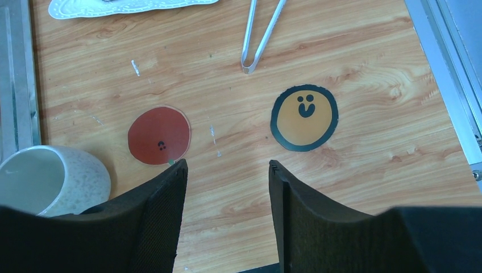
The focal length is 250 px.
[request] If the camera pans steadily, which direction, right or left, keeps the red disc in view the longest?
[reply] Left
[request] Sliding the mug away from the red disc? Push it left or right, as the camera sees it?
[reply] Left
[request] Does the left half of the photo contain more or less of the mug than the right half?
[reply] More
